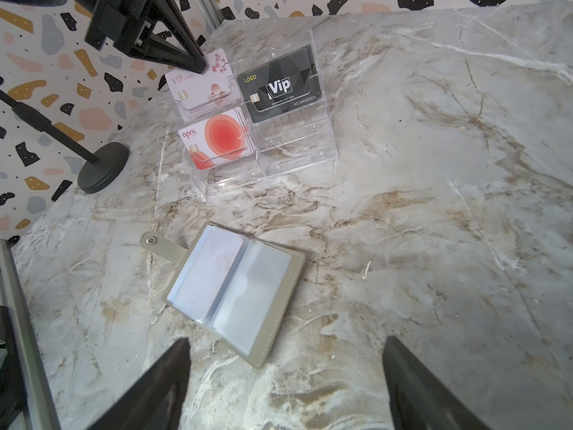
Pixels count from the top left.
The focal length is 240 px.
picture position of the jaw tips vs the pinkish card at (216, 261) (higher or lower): lower
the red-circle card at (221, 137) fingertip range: 274 millimeters
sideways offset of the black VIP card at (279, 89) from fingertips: left 11 millimeters
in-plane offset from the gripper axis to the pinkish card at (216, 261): left 82 millimeters / down 80 millimeters
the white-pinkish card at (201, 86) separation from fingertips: 314 millimeters
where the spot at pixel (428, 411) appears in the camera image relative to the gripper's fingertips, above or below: below
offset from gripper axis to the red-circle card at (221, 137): left 87 millimeters / up 31 millimeters
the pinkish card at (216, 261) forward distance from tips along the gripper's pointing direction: 161 millimeters
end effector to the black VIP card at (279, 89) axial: 255 millimeters
